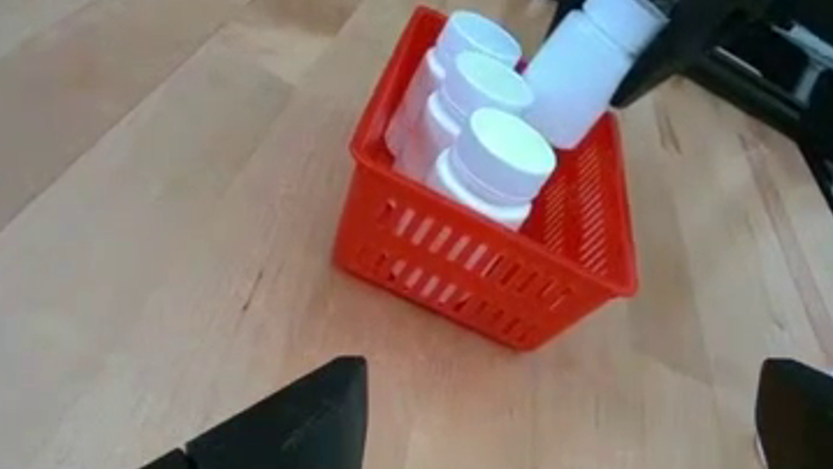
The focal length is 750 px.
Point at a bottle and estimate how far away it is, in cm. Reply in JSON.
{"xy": [602, 33], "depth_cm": 31.8}
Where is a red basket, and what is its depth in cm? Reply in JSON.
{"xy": [516, 284], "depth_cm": 28.5}
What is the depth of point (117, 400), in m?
0.212
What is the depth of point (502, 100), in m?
0.298
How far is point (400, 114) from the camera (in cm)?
32.2
